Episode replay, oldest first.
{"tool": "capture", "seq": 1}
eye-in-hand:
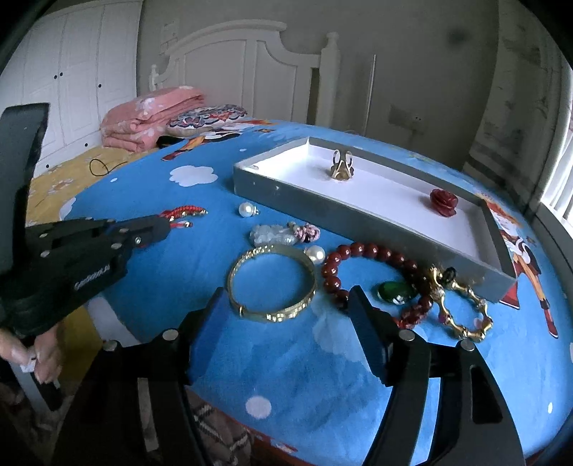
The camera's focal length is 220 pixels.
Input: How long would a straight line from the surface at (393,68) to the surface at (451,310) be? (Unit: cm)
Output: 101.1 centimeters
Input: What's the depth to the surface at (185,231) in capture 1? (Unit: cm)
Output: 18.2 centimeters
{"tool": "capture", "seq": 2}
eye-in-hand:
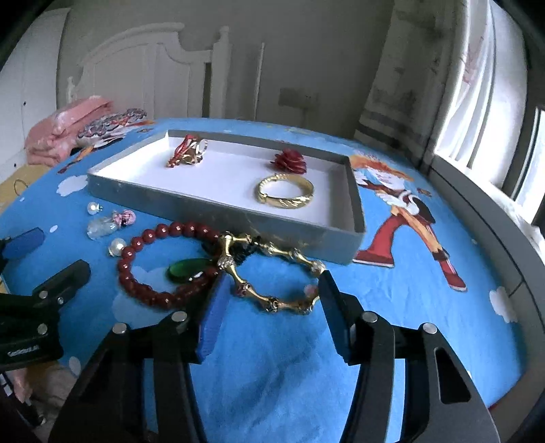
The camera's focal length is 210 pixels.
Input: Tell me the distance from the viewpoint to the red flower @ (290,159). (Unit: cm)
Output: 25.3 centimeters
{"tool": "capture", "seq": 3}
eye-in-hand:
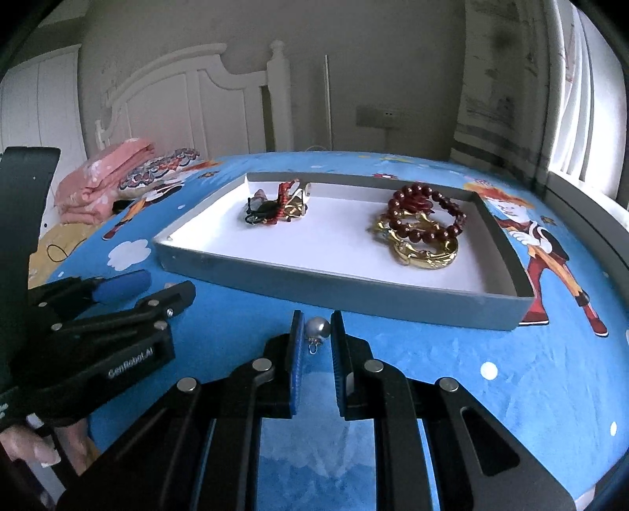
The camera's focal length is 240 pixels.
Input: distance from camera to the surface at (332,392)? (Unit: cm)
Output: 11.0 centimeters
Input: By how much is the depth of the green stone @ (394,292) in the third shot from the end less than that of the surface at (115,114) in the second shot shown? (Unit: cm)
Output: 57.7 centimeters
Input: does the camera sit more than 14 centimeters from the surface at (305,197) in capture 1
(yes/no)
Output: yes
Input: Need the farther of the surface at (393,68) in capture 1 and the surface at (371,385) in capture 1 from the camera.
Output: the surface at (393,68) in capture 1
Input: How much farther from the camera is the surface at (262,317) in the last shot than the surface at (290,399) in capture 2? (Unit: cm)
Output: 7.4 centimeters
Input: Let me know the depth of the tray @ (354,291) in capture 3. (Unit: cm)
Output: 13.7 centimeters
